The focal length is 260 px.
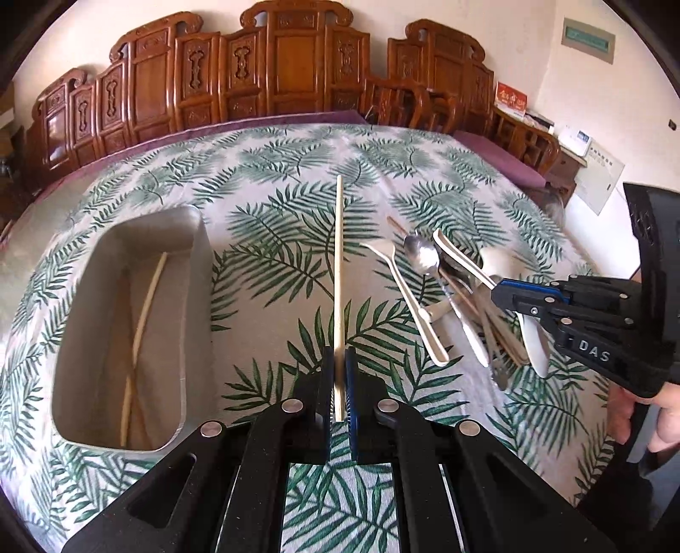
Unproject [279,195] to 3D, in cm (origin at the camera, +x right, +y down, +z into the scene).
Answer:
(-7.8, -12.3, 32.0)

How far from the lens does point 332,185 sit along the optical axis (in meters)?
0.344

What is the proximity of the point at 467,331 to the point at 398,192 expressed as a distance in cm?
22.7

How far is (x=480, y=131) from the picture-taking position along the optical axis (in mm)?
1189

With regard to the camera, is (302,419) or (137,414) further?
(137,414)

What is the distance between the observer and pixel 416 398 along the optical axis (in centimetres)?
17.2

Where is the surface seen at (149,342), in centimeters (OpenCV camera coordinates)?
(-15.9, 4.4, 17.4)

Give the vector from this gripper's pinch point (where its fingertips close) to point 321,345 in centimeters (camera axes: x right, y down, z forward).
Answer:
(-1.3, 0.7, 6.3)

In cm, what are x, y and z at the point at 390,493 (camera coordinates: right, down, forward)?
(3.2, 13.0, 12.7)

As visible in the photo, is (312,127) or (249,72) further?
(249,72)

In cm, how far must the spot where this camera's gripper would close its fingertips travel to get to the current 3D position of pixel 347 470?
8.0

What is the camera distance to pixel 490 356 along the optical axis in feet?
0.629

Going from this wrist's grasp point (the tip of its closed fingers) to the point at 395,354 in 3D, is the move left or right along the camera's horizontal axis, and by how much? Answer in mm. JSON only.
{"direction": "right", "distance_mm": 43}

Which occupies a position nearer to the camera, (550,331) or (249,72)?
(550,331)

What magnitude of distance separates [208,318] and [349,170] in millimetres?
307

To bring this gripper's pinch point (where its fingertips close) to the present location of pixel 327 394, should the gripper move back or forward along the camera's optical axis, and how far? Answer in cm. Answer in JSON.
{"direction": "back", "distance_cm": 4.4}

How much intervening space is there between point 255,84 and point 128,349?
3.981 ft

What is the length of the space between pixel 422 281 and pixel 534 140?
4.431 feet

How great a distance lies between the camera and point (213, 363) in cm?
17.4

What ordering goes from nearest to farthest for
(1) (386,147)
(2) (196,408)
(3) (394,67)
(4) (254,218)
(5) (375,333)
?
(2) (196,408) < (5) (375,333) < (4) (254,218) < (1) (386,147) < (3) (394,67)

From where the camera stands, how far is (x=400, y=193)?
349 mm

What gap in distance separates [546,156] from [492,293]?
136.1cm

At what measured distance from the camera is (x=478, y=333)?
0.689 feet

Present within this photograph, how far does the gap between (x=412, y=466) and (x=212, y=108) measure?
134.1cm

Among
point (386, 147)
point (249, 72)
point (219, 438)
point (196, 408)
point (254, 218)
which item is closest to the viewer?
point (219, 438)

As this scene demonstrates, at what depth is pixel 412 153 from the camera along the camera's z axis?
471mm

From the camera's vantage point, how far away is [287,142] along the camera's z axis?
452 millimetres
